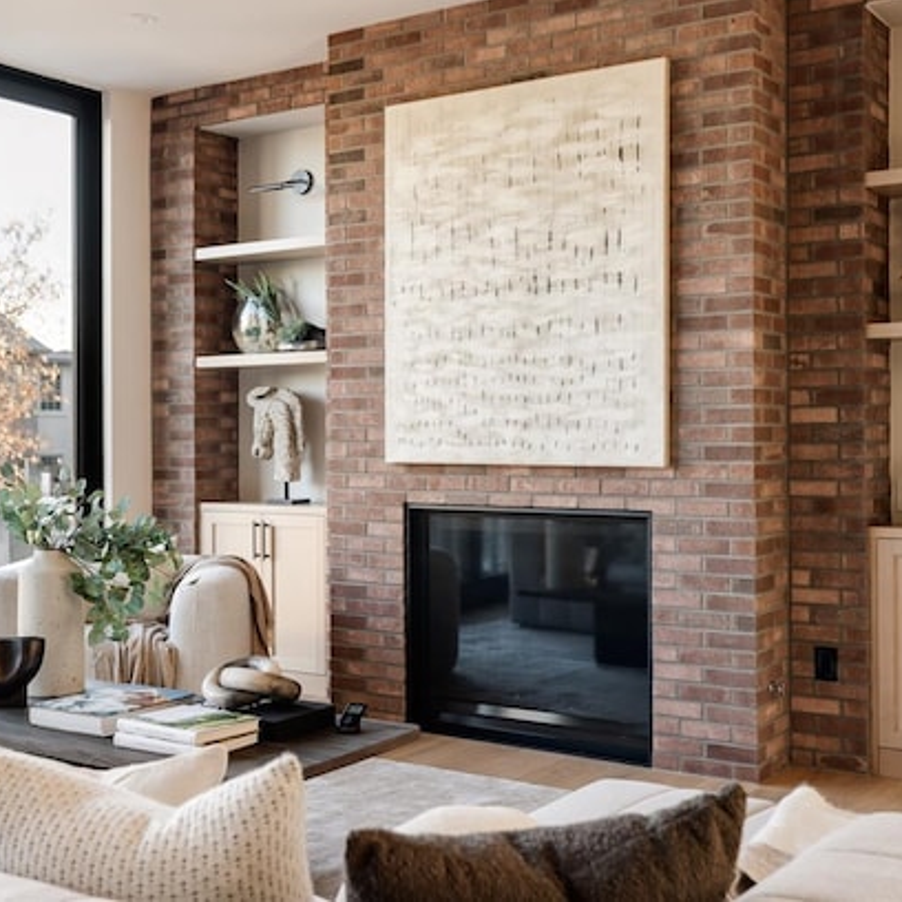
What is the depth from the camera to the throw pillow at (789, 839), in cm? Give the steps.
Opposite edges: (739, 867), (833, 804)
True size across the view ≈ 16.7 cm
Size in the image = √((833 − 739)² + (867 − 804)²) = 113 px
Focal length ≈ 1310 px
Depth = focal length × true size / size in the image = 1310 × 16.7 / 113 = 193.6 cm
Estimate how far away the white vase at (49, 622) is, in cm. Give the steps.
Opposite edges: (51, 550), (51, 697)
True size across the view ≈ 39.5 cm
Size in the image = 697 − 550 = 147 px
Depth = focal length × true size / size in the image = 1310 × 39.5 / 147 = 352.0 cm
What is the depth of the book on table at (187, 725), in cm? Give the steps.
Opposite edges: (129, 714), (252, 733)
True size across the view ≈ 28.6 cm
Size in the image = √((252 − 129)² + (733 − 714)²) = 124 px
Depth = focal length × true size / size in the image = 1310 × 28.6 / 124 = 302.1 cm
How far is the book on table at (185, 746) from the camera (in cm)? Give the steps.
Opposite edges: (112, 742), (254, 744)
True size across the view ≈ 32.4 cm
Size in the image = √((254 − 112)² + (744 − 742)²) = 142 px
Depth = focal length × true size / size in the image = 1310 × 32.4 / 142 = 298.9 cm
